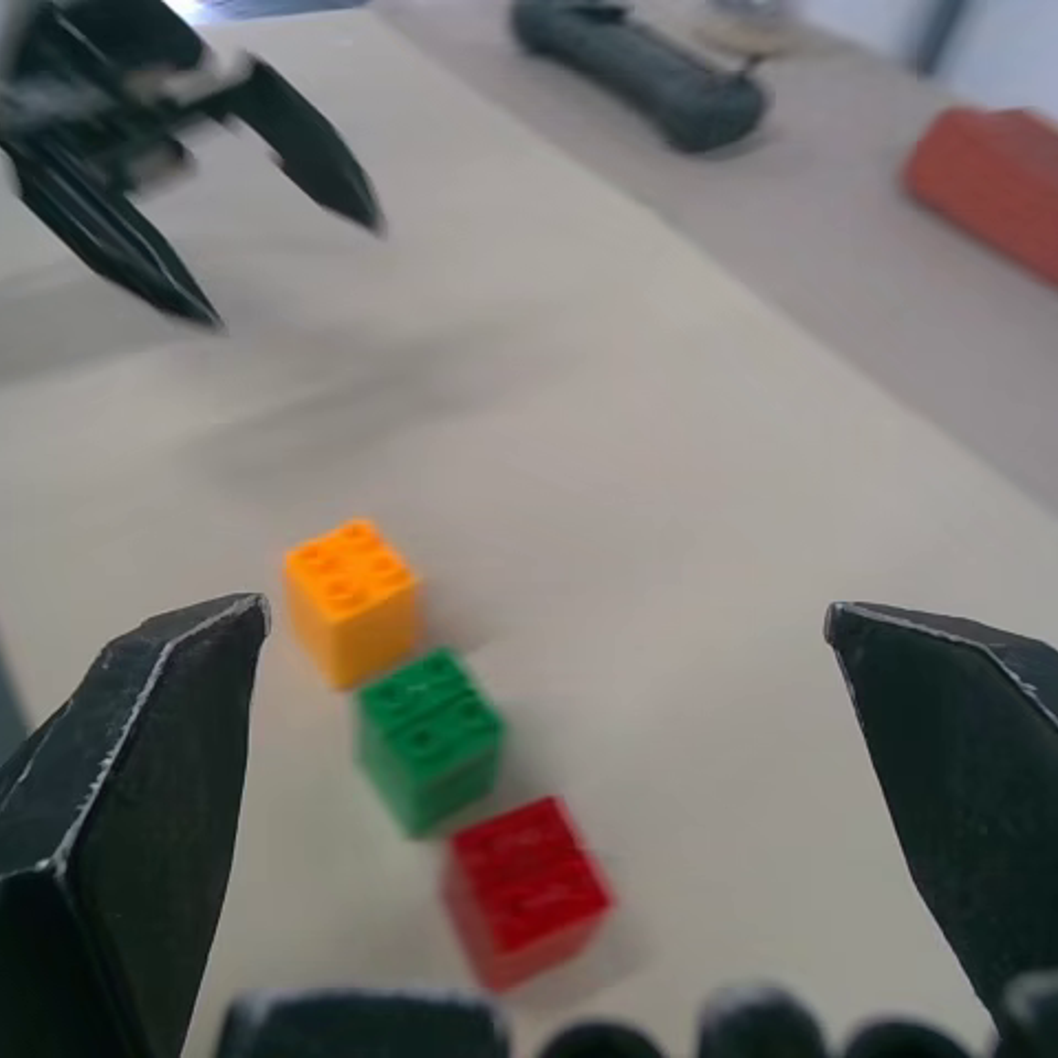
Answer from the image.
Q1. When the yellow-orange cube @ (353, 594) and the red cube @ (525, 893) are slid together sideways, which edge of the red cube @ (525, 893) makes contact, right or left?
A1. left

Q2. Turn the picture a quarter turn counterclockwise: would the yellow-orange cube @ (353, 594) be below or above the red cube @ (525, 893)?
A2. below

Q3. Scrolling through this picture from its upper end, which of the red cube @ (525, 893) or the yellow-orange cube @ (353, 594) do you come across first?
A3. the yellow-orange cube

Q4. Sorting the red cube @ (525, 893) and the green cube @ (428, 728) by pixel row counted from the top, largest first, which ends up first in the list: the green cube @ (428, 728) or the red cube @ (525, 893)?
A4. the red cube

